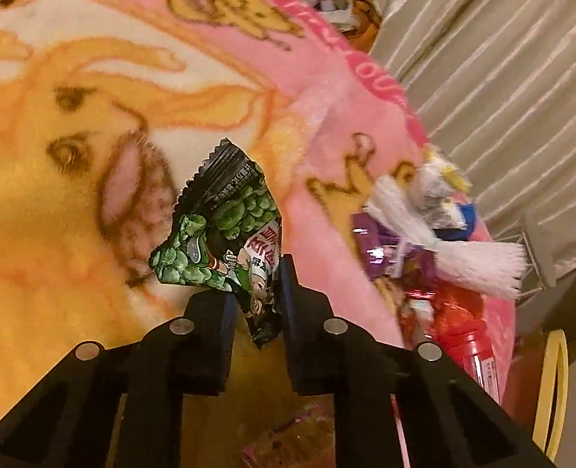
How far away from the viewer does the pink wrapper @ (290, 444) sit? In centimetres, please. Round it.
Close to 12 cm.
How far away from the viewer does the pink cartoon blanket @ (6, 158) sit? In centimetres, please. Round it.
Close to 10 cm.
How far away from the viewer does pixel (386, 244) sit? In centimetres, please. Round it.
Close to 20 cm.
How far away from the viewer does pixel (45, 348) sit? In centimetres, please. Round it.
Close to 9 cm.
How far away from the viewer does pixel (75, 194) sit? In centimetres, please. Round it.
Close to 12 cm.
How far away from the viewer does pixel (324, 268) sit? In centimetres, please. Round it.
Close to 17 cm.
